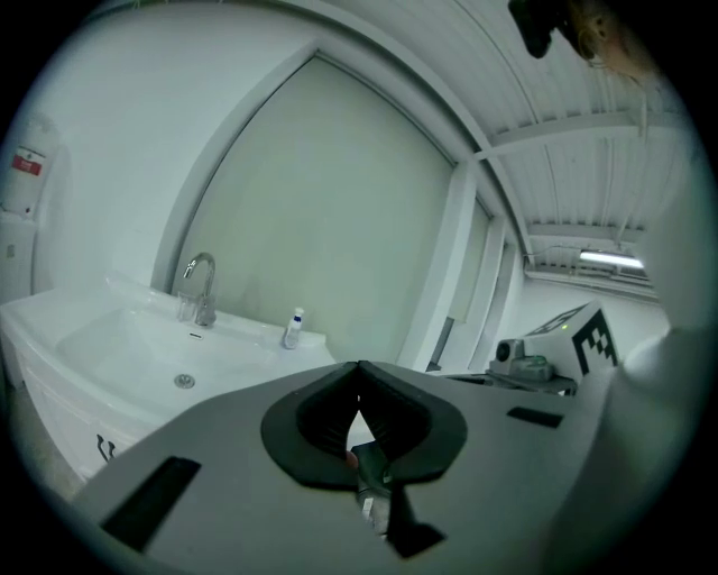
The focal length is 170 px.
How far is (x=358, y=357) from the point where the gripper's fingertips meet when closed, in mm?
1022

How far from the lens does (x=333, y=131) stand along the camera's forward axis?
2.453 feet

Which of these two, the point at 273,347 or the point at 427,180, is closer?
the point at 273,347

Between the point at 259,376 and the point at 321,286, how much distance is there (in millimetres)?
515

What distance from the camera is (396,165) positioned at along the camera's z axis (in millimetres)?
972

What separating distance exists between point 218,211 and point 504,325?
11.372ft

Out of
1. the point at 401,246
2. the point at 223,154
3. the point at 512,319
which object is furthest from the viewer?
the point at 512,319

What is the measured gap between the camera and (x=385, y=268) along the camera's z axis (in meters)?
1.039

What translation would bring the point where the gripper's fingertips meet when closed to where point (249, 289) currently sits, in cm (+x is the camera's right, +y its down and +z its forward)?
(-49.7, -3.2, 58.5)

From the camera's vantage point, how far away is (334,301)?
0.908m

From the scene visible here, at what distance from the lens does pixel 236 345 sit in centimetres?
48.3

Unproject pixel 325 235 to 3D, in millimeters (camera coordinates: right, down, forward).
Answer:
(-158, -250, 832)

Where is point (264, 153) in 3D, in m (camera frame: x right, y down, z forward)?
(-0.436, -0.618, 0.618)

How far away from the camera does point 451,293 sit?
1.211 metres

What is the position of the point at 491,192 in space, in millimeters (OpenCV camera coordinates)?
(1448, -988, 1399)

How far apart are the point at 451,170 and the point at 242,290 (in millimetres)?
1846

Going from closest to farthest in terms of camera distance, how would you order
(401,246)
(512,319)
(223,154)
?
1. (223,154)
2. (401,246)
3. (512,319)

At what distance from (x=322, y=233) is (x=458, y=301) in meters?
1.498

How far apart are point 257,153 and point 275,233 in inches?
15.90

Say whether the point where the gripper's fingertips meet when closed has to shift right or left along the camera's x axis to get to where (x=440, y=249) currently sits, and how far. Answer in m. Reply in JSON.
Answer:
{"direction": "right", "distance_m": 0.639}

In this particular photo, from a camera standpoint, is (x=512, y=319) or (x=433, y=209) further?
(x=512, y=319)

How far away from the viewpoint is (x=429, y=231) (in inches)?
46.94

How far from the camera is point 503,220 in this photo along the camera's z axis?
5.337ft

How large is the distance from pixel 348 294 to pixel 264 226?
21.75 inches

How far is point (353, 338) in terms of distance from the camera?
100.4 centimetres

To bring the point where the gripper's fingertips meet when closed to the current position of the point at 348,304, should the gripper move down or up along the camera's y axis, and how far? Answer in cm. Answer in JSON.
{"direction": "down", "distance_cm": 6.3}
